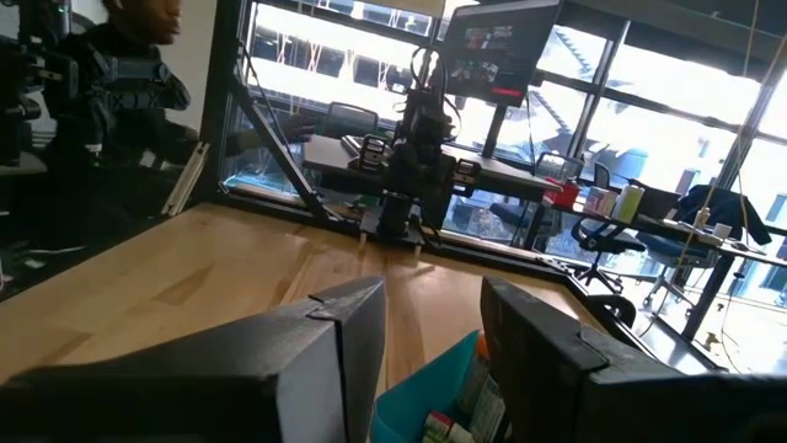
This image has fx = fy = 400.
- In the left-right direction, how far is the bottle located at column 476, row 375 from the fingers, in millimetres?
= 58 right
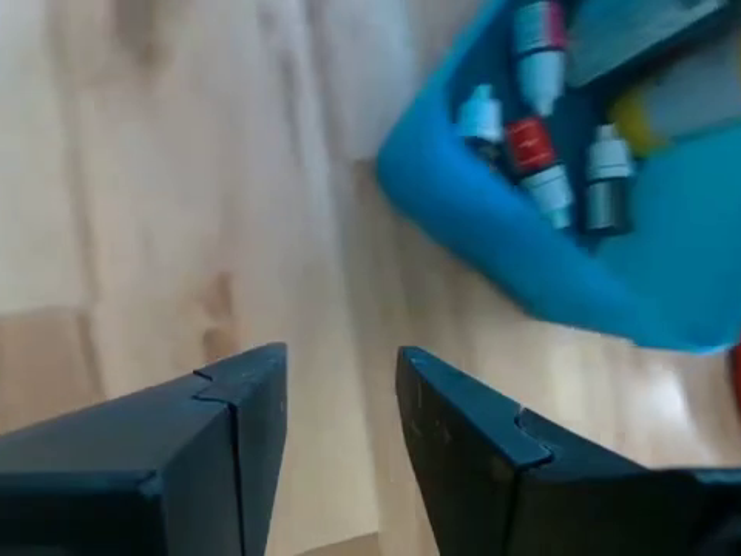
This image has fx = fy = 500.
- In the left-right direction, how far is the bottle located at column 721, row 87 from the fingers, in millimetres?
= 142 right
